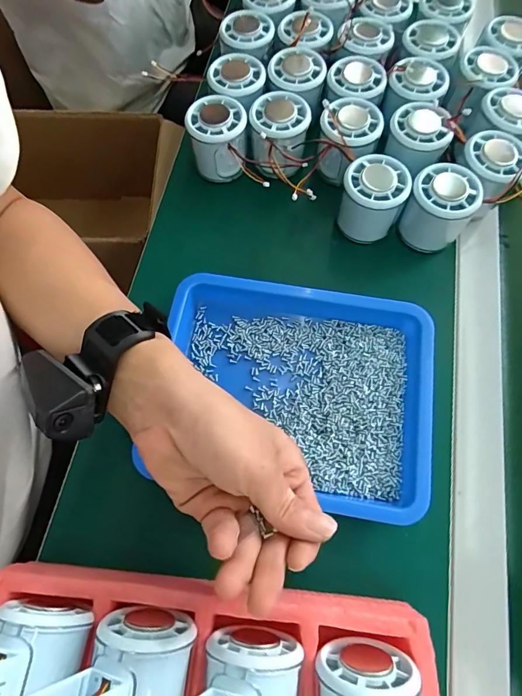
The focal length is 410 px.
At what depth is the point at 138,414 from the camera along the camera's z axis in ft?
0.793

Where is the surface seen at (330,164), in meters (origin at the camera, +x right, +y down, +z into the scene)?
(0.068, -0.178, 0.397)

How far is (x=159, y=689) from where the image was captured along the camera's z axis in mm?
220

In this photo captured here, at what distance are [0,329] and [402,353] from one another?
0.993 ft

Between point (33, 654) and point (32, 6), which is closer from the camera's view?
point (33, 654)

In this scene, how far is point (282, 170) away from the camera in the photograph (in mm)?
392

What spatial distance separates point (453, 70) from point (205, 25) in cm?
61.5

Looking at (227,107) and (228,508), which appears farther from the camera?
(227,107)

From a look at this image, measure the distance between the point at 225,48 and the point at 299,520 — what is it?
0.446m

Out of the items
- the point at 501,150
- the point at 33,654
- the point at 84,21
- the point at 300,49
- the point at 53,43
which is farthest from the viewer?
the point at 53,43

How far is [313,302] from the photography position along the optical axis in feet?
1.145

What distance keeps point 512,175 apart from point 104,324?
35.2 centimetres

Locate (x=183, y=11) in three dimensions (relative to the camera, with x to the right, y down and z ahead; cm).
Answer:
(-13.6, -58.6, 71.0)

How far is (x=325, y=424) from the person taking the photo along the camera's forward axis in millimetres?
326

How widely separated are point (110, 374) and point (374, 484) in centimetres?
20.6

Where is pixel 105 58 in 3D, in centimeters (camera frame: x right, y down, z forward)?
(-22.1, -41.4, 58.2)

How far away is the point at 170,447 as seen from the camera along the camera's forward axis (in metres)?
0.234

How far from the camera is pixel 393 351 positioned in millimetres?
345

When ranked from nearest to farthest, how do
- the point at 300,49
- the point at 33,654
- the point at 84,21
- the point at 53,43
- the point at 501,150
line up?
the point at 33,654, the point at 501,150, the point at 300,49, the point at 84,21, the point at 53,43

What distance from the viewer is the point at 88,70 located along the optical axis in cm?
61.6

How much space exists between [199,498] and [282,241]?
29.1 centimetres

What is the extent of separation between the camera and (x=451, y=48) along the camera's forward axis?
0.397 meters
